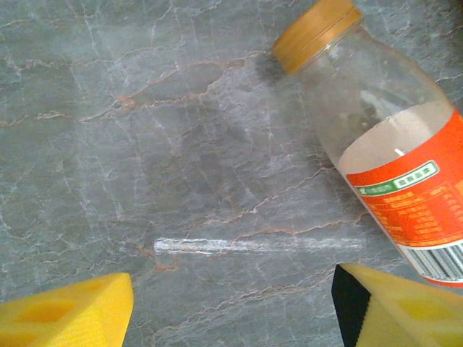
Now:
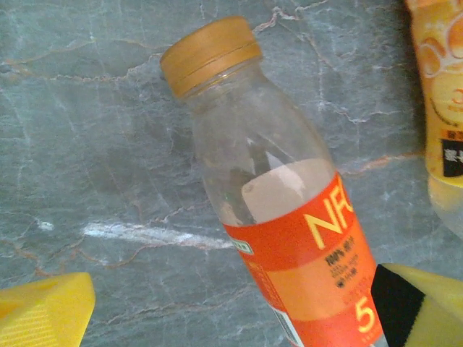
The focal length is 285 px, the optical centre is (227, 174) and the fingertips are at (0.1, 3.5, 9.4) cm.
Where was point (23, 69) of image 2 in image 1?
[130, 102]
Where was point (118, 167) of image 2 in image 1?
[209, 169]
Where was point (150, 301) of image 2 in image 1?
[250, 286]
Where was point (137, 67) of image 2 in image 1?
[214, 82]
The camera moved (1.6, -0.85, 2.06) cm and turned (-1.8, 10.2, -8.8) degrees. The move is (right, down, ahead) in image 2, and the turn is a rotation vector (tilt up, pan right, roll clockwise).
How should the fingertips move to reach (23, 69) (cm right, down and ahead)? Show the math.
In image 1: (130, 102)
Lens distortion: small
Without the rotation = (130, 102) rotated by (1.8, -10.2, 8.8) degrees = (82, 67)
Disparity in x = 82 − 23 = 59 px
Pixels from centre = 82 − 227 = -145 px
Depth = (focal length × move right − pixels from centre × move ahead) ÷ disparity = (285 × 1.6 − (-145) × 2.06) ÷ 59 = (456 − (-298.7)) ÷ 59 = 754.7 ÷ 59 = 12.8 cm
Right of the camera ≈ -9.3 cm
Down from the camera ≈ -4.8 cm
Offset = (right, down, depth) − fingertips = (-9.3, -4.8, 12.8) − (0.1, 3.5, 9.4) = (-9.4, -8.3, 3.4) cm
Between the fingers? no
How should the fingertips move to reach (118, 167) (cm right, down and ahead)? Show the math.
In image 1: (209, 169)
Lens distortion: small
Without the rotation = (209, 169) rotated by (1.8, -10.2, 8.8) degrees = (159, 153)
Disparity in x = 159 − 118 = 41 px
Pixels from centre = 159 − 227 = -68 px
Depth = (focal length × move right − pixels from centre × move ahead) ÷ disparity = (285 × 1.6 − (-68) × 2.06) ÷ 41 = (456 − (-140.08)) ÷ 41 = 596.08 ÷ 41 = 14.5 cm
Right of the camera = (x − centre x) × depth ÷ focal length = (118 − 227) × 14.5 ÷ 285 = -5.5 cm
Down from the camera = (y − centre y) × depth ÷ focal length = (167 − 174) × 14.5 ÷ 285 = -0.4 cm
Offset = (right, down, depth) − fingertips = (-5.5, -0.4, 14.5) − (0.1, 3.5, 9.4) = (-5.6, -3.9, 5.1) cm
Between the fingers? no
